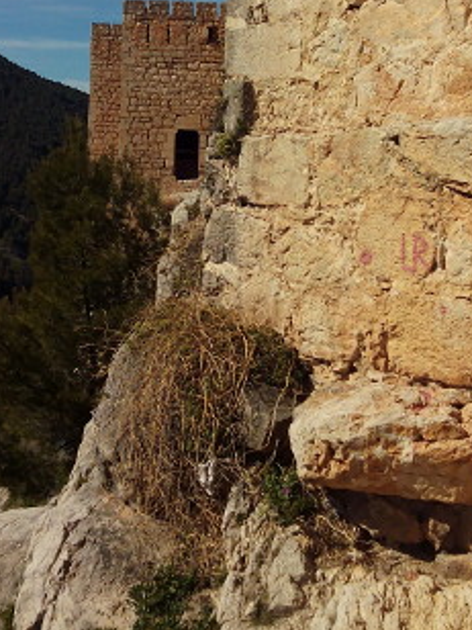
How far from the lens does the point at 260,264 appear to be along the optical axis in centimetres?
399

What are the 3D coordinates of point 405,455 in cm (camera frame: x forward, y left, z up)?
(330, -55, -45)

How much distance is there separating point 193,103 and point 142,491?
577 inches

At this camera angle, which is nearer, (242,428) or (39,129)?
(242,428)

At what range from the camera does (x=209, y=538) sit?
410 centimetres

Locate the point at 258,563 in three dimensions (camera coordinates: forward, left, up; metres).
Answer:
(3.72, -0.08, -0.89)

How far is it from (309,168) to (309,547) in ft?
4.52

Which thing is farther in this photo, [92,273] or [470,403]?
[92,273]

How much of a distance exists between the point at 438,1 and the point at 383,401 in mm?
1375

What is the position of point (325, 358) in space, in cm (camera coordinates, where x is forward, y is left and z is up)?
(372, -34, -16)

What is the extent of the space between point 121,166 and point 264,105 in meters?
12.5

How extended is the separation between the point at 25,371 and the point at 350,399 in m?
10.2

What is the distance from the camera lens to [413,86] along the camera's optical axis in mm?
3317

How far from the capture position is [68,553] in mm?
4314

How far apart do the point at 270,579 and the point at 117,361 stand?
4.42ft

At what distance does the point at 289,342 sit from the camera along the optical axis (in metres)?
3.87

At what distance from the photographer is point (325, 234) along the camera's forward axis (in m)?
3.65

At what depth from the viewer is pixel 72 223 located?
45.6ft

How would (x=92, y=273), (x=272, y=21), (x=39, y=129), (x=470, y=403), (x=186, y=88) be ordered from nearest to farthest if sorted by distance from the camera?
(x=470, y=403), (x=272, y=21), (x=92, y=273), (x=186, y=88), (x=39, y=129)

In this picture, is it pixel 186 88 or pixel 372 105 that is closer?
pixel 372 105

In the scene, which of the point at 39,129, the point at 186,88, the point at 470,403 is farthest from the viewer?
the point at 39,129

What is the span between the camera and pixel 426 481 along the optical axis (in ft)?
10.9

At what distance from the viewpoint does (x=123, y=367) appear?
4.45 m
